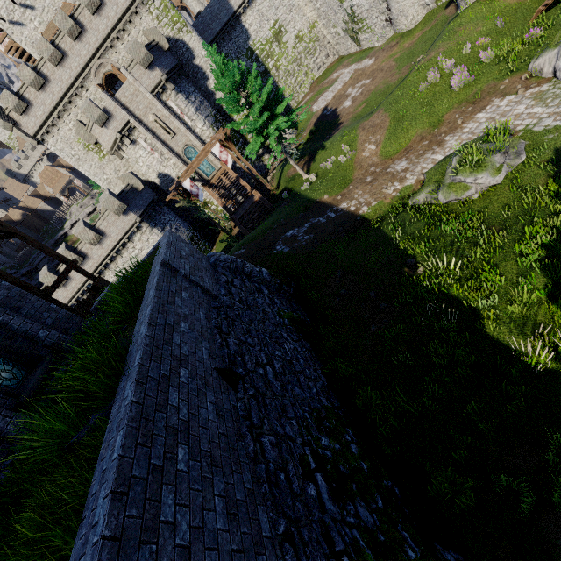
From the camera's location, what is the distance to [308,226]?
57.8ft

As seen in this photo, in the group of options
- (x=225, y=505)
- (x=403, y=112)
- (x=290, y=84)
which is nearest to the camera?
(x=225, y=505)

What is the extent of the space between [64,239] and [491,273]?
74.2 meters

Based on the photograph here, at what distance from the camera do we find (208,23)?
3541 cm

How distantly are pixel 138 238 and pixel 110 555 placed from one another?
31104 millimetres

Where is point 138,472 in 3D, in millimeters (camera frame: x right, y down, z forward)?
(-1562, 2110, 3076)

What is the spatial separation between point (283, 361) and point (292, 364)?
0.39 m

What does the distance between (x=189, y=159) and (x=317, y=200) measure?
19.3 m

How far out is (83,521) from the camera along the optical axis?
278 cm

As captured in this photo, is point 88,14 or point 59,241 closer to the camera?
point 88,14

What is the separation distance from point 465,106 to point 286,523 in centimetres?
2019

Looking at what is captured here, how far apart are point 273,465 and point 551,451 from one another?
18.4 ft

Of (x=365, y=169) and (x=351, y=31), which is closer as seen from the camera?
(x=365, y=169)

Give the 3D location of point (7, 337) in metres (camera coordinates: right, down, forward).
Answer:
(-7.64, 1.58, 7.85)

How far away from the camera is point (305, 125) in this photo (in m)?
34.1

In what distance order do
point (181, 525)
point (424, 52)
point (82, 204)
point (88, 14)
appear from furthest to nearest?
point (82, 204) > point (88, 14) > point (424, 52) > point (181, 525)

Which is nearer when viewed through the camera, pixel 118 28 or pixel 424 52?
pixel 424 52

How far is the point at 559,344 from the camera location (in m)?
6.14

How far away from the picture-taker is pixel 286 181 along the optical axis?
2592 cm

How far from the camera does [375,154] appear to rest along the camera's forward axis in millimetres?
18766

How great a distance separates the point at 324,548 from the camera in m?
3.99

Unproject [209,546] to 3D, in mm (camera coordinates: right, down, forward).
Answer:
(-764, 2879, 3035)

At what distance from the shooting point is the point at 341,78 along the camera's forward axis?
3391 cm
